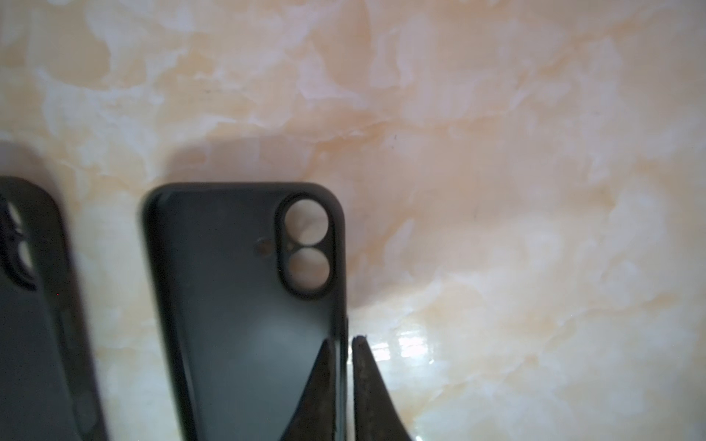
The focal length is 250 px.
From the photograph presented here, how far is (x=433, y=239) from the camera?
10.4cm

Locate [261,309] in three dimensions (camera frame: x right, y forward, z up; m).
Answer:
(-0.035, 0.106, -0.040)

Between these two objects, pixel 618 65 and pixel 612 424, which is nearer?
pixel 618 65

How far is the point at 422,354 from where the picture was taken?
11.5cm

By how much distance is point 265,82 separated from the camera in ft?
0.299

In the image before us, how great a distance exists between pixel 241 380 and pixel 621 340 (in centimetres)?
17.8

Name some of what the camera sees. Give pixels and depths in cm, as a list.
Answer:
- empty black phone case (236,305): 10.6 cm

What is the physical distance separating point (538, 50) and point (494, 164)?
0.040 meters

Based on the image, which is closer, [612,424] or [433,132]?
[433,132]

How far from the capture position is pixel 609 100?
9.4 cm

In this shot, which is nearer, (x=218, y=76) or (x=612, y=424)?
(x=218, y=76)

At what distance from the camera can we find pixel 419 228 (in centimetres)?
10.3

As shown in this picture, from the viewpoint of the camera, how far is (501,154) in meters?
0.098

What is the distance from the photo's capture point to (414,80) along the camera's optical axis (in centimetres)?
9.2

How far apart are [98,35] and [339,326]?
0.450 ft

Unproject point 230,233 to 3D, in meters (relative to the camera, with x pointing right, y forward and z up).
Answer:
(-0.045, 0.100, -0.009)

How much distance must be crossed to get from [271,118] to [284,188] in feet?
0.082

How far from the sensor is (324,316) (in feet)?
0.349
